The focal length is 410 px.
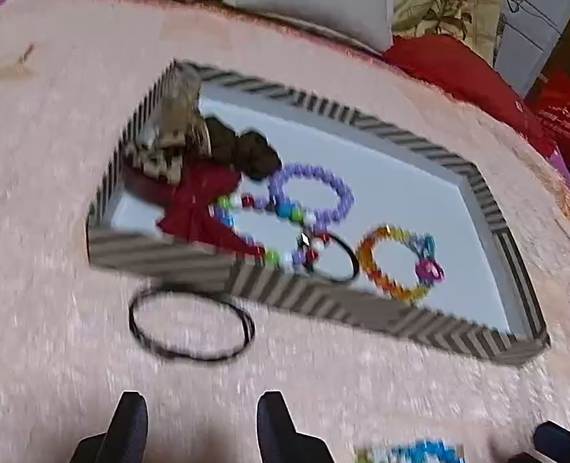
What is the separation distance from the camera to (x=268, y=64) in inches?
19.70

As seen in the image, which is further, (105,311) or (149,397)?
(105,311)

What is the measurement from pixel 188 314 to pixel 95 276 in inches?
2.21

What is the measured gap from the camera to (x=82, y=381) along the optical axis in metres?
0.16

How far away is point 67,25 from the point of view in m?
0.44

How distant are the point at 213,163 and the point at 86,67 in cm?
22.2

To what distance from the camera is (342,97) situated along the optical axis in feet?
1.64

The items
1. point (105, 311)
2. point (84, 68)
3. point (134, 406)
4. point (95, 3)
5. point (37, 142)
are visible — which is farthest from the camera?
point (95, 3)

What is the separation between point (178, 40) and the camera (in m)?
0.48

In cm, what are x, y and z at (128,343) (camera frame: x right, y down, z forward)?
(-7.7, 5.5, 18.4)

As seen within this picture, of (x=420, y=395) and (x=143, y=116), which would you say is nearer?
(x=420, y=395)

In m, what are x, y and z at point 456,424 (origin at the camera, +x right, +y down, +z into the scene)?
(0.116, 0.115, 0.222)

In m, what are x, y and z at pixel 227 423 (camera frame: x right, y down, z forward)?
(-0.025, 0.090, 0.174)

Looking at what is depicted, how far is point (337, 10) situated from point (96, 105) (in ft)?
2.39

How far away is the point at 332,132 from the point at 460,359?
0.789 ft

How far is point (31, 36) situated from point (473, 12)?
106.6 cm

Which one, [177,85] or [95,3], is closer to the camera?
[177,85]

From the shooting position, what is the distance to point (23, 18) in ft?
1.41

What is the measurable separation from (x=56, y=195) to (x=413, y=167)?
1.117 ft

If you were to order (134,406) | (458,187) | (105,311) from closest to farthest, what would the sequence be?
(134,406)
(105,311)
(458,187)

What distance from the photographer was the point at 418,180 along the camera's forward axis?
0.40 meters

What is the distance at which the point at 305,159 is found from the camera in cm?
34.8

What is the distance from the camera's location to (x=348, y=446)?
18.8 cm
